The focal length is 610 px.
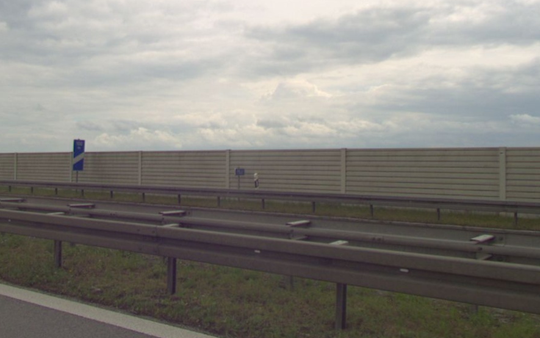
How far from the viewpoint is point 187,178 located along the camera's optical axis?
83.5 ft

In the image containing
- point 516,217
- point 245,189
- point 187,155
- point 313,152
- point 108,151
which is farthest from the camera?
point 108,151

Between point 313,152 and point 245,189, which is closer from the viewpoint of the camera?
point 313,152

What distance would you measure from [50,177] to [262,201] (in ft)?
43.8

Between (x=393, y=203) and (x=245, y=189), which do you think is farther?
(x=245, y=189)

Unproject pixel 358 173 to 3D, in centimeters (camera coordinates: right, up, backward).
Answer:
(291, -13, -2139)

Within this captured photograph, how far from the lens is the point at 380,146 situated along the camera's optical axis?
20868mm

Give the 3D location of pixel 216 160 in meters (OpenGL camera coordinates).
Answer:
(-2.21, 0.33, -24.70)

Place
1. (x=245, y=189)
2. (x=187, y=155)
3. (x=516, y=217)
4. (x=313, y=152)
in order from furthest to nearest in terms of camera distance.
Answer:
(x=187, y=155)
(x=245, y=189)
(x=313, y=152)
(x=516, y=217)

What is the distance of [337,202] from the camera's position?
19737 millimetres

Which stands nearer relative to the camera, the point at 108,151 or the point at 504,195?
the point at 504,195

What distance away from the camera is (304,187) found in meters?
22.5

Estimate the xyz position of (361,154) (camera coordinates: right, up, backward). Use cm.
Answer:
(300, 50, -2128)

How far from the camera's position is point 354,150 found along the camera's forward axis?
70.3 feet

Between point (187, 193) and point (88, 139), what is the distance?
790cm

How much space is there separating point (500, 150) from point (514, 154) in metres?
0.39

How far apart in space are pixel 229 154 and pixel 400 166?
22.5 ft

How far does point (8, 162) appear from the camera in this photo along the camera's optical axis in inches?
1294

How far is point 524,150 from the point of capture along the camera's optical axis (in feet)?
61.1

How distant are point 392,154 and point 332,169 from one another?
2.21 metres

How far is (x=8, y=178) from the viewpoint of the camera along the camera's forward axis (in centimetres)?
3283

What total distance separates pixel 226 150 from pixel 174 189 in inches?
102

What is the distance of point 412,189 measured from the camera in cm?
2037
